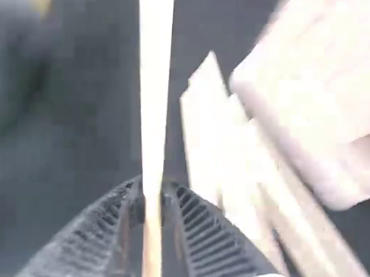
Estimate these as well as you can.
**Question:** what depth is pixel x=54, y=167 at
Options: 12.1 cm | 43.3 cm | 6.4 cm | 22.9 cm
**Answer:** 22.9 cm

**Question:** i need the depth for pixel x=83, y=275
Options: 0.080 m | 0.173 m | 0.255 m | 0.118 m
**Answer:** 0.080 m

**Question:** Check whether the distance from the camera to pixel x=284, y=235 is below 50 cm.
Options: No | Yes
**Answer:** Yes

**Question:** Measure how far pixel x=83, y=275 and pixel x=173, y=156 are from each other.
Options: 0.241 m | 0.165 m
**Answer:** 0.165 m

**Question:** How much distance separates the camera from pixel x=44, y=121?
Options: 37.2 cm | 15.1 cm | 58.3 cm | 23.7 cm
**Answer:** 23.7 cm

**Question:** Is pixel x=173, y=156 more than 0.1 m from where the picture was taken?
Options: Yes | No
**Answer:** Yes

